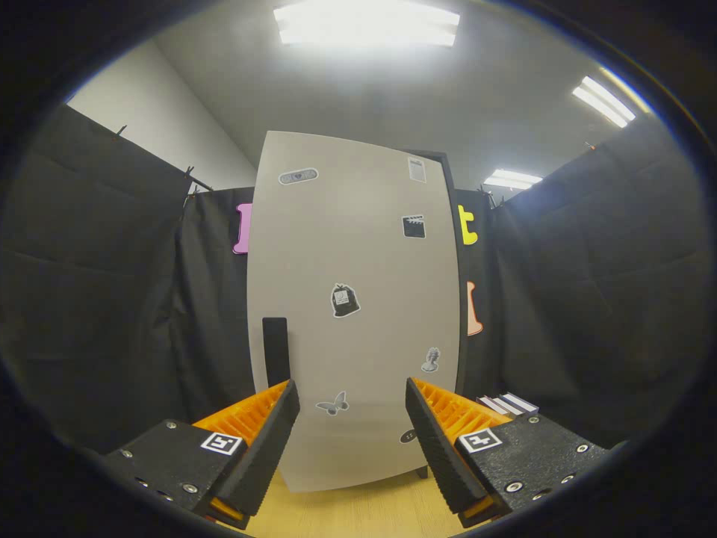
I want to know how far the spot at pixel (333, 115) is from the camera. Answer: 172.4 cm
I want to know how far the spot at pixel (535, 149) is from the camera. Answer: 175.7 cm
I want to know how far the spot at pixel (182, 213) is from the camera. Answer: 102.2 cm
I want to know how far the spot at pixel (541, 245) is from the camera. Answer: 89.6 cm
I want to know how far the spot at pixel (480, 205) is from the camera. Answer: 121.7 cm
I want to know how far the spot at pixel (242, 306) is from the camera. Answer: 96.8 cm
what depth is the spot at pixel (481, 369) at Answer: 98.7 cm
